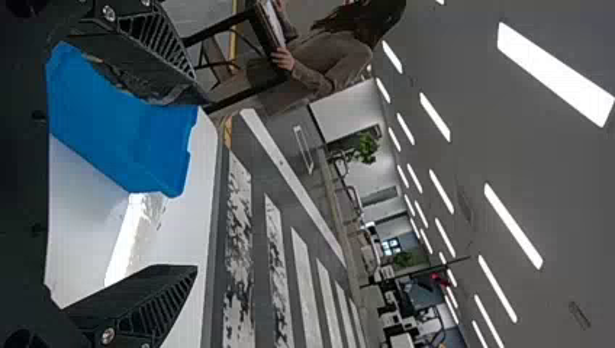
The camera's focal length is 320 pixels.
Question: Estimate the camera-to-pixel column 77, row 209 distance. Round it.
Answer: ~0.4 metres

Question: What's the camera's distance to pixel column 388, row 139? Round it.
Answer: ~10.4 metres

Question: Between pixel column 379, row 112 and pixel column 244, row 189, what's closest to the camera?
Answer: pixel column 244, row 189

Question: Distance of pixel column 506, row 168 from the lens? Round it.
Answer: ~3.8 metres

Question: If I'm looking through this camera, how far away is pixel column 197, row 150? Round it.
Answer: ~0.8 metres

